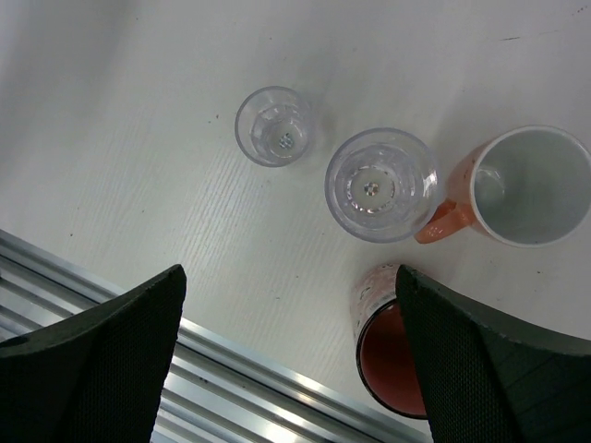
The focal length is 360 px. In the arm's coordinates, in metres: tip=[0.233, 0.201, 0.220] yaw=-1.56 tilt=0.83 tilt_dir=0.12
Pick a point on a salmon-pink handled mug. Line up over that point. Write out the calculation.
Salmon-pink handled mug: at (520, 188)
Going straight down, the gripper lands at: (317, 235)
Error right in the picture ≈ 0.176 m
Error up in the picture ≈ 0.042 m
Picture right, in the arm's axes = (cos(yaw), sin(yaw)) = (cos(-1.56), sin(-1.56)) = (0.011, -1.000)
Picture up, in the arm's axes = (-sin(yaw), cos(yaw)) = (1.000, 0.011)
Move = error right × picture right + error up × picture up = 0.176 × (0.011, -1.000) + 0.042 × (1.000, 0.011) = (0.044, -0.176) m
Goal = tip + move = (0.233, 0.201) + (0.044, -0.176) = (0.277, 0.025) m
Length of the move = √(0.044² + (-0.176)²) = 0.181 m
Lined up already (within 0.02 m)? 0.181 ≥ 0.02, so no
